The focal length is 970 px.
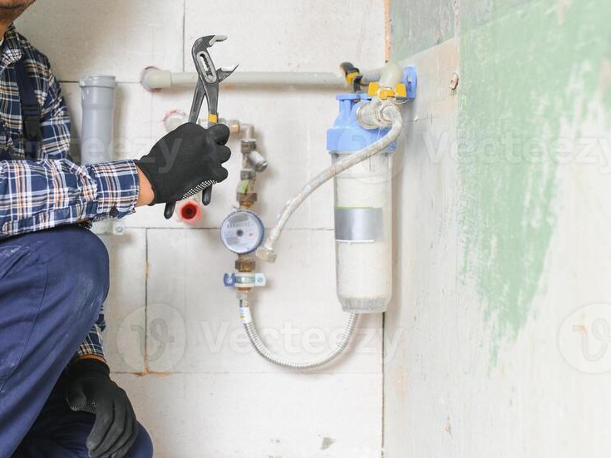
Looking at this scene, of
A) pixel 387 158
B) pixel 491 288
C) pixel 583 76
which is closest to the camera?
pixel 583 76

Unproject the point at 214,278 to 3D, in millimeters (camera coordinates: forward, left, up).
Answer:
(2223, 210, -114)

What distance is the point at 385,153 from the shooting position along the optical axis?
197 cm

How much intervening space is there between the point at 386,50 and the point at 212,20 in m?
0.41

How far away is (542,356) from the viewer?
4.44 ft

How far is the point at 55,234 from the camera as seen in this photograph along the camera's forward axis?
1662mm

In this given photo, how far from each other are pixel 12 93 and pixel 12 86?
0.05 feet

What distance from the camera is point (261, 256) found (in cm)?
203

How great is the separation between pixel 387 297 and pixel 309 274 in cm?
27

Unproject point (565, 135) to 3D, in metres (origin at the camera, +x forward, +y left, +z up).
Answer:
(1.26, -0.33, 0.12)

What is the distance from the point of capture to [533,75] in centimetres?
137

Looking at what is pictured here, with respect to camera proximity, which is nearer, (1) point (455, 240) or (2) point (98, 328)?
(1) point (455, 240)

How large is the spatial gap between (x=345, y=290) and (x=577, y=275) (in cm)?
81

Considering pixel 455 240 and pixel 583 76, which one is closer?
pixel 583 76

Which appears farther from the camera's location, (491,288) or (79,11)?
(79,11)

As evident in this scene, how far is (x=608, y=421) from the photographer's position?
1182 mm

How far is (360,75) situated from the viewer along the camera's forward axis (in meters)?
2.04

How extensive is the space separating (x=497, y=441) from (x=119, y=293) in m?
0.99

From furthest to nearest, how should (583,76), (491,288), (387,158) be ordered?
(387,158) → (491,288) → (583,76)

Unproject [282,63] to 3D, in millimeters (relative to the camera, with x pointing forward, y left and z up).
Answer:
(2216, 53, 379)

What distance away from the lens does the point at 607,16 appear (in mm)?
1156

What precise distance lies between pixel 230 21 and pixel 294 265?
1.90ft

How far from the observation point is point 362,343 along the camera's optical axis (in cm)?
227
